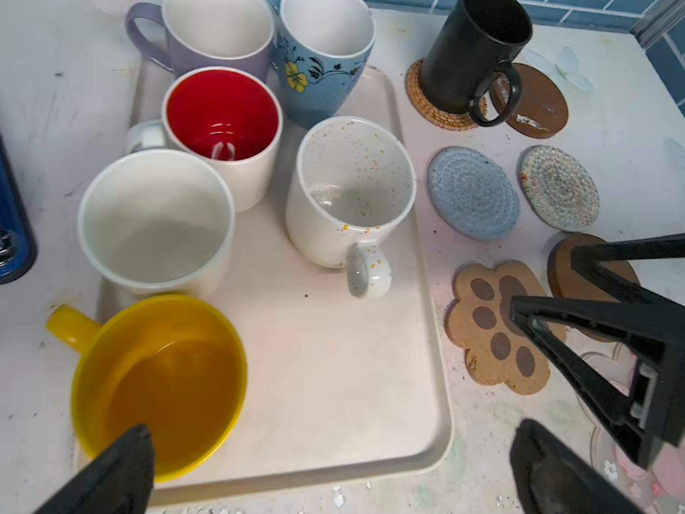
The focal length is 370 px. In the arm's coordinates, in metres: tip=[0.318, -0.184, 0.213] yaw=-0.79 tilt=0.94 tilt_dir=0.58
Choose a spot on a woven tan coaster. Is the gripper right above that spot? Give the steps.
Woven tan coaster: pixel (435, 112)
Where the gripper would land: (255, 422)
Gap right in the image ≈ 0.186 m
Gap up in the image ≈ 0.307 m
Image right, in the arm's axes = (cos(yaw), sin(yaw)) = (cos(-0.79), sin(-0.79)) = (0.704, -0.710)
Image up, in the arm's axes = (-sin(yaw), cos(yaw)) = (0.710, 0.704)
Move = gap right * image right + gap up * image up = 0.186 * (0.704, -0.710) + 0.307 * (0.710, 0.704) = (0.349, 0.084) m
New position = tip + move = (0.318, -0.184) + (0.349, 0.084) = (0.667, -0.100) m
Distance to move = sqrt(0.349^2 + 0.084^2) = 0.359 m
Lined up (within 0.02 m)? 0.359 >= 0.02, so no
